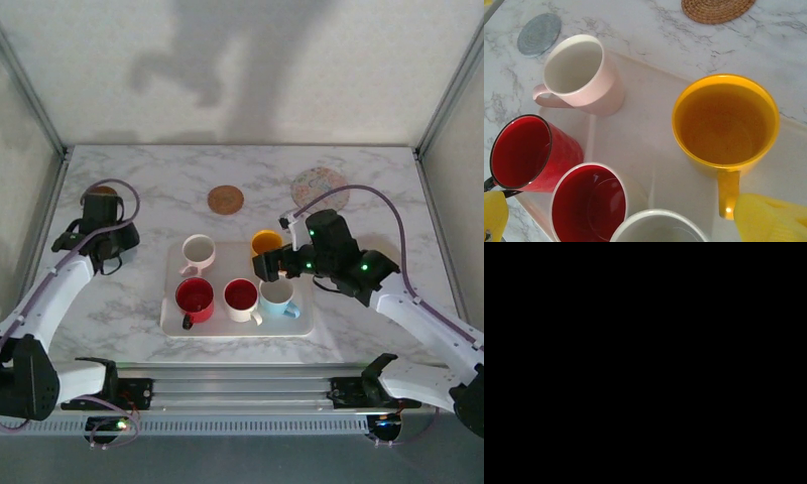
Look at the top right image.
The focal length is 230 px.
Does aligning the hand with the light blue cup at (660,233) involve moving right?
Yes
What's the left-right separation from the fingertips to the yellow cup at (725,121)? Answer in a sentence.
To be in line with the yellow cup at (725,121), the fingertips should slide 12.1 centimetres right.
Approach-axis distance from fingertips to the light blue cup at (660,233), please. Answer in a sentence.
The light blue cup at (660,233) lies ahead of the gripper tips, along the gripper axis, by 10.3 centimetres.
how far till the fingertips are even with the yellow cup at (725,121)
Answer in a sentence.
The remaining forward travel before the fingers are even with the yellow cup at (725,121) is 17.2 centimetres.
